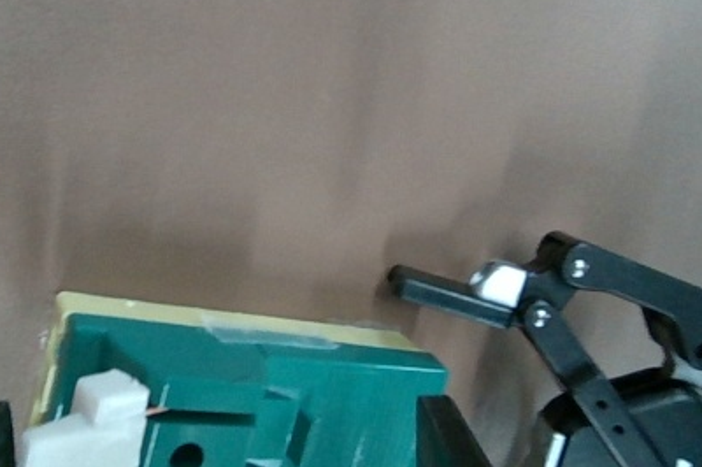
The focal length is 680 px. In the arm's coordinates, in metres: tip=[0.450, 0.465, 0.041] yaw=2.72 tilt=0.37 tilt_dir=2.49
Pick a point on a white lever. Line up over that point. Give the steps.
White lever: at (74, 466)
Going straight down, the gripper lands at: (217, 409)
Error right in the image: about -0.035 m
Error up in the image: about -0.001 m
Image right, in the arm's axes = (cos(yaw), sin(yaw)) = (cos(2.72), sin(2.72)) = (-0.912, 0.409)
Image up, in the arm's axes = (-sin(yaw), cos(yaw)) = (-0.409, -0.912)
Move = error right * image right + error up * image up = -0.035 * (-0.912, 0.409) + (-0.001) * (-0.409, -0.912) = (0.032, -0.013) m
Target = tip + move = (0.450, 0.465) + (0.032, -0.013) = (0.482, 0.452) m
Distance to move = sqrt(0.032^2 + (-0.013)^2) = 0.035 m
Lined up before the move (within 0.02 m)? 0.035 >= 0.02, so no
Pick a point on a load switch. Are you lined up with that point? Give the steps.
Load switch: at (258, 443)
Going straight down, the gripper lands at: (217, 409)
Error right in the image: about 0.014 m
Error up in the image: about -0.019 m
Image right, in the arm's axes = (cos(yaw), sin(yaw)) = (cos(2.72), sin(2.72)) = (-0.912, 0.409)
Image up, in the arm's axes = (-sin(yaw), cos(yaw)) = (-0.409, -0.912)
Move = error right * image right + error up * image up = 0.014 * (-0.912, 0.409) + (-0.019) * (-0.409, -0.912) = (-0.005, 0.023) m
Target = tip + move = (0.450, 0.465) + (-0.005, 0.023) = (0.445, 0.488) m
Distance to move = sqrt((-0.005)^2 + 0.023^2) = 0.024 m
Lined up (within 0.02 m)? 0.024 >= 0.02, so no
